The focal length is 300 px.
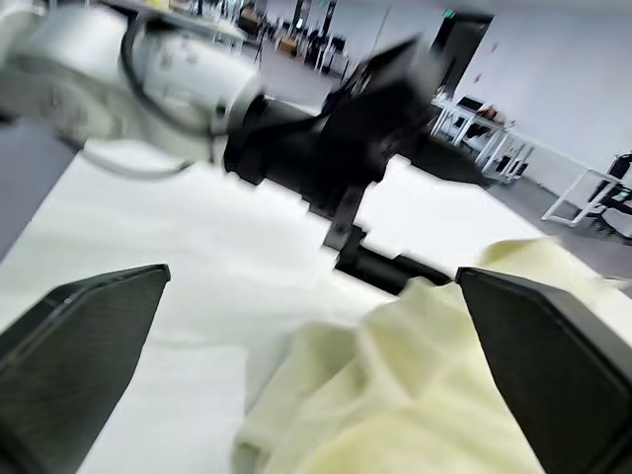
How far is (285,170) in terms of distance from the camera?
0.645 ft

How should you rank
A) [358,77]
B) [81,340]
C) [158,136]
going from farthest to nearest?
1. [158,136]
2. [358,77]
3. [81,340]

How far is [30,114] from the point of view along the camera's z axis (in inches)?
7.30

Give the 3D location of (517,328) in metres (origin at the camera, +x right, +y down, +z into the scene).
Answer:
(0.048, 0.018, 0.071)

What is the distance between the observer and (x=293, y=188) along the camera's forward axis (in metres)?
0.206

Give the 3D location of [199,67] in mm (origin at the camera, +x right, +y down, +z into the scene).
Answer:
(-68, -110, 177)

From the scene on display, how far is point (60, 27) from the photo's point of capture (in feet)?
0.529

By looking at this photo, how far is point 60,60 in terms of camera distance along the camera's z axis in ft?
0.523

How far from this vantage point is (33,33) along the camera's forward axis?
0.161 m

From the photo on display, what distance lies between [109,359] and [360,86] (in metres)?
0.147

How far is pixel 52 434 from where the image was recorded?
5.3cm

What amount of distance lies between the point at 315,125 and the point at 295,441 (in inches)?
6.89

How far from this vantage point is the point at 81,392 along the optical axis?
6.0cm

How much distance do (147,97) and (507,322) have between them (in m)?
0.211

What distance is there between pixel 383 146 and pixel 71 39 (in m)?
0.181

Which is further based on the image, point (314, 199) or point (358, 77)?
point (314, 199)

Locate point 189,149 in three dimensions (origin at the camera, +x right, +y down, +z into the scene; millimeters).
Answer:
(-87, -72, 207)

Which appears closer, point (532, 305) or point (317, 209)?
point (532, 305)

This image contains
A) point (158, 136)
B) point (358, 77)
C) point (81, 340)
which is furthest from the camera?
point (158, 136)

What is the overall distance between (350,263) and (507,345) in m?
0.123

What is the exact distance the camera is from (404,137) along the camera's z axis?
212 millimetres

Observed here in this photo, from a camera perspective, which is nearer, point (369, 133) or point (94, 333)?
point (94, 333)

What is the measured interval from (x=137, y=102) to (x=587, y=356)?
0.755 feet
